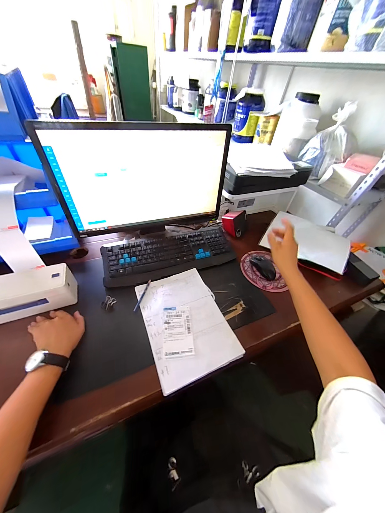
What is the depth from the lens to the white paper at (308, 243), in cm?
73.0
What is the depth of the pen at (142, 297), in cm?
55.0
